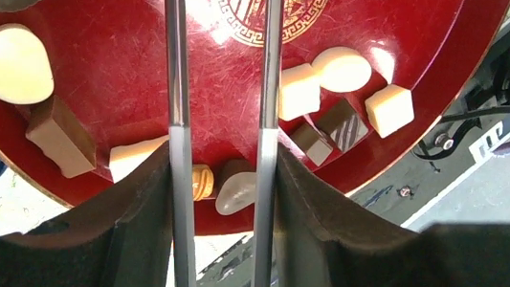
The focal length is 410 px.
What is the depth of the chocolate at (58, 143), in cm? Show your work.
Actual size ≈ 2.1 cm
Opposite edges: (46, 155), (79, 123)
Size in pixels = sqrt((79 - 46)^2 + (155 - 123)^2) = 46 px
Distance from the camera = focal length * actual size / size in pixels = 410 * 2.1 / 46 = 18.7 cm
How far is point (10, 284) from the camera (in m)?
0.041
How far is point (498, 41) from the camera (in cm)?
30.0
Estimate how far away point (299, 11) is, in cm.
22.3
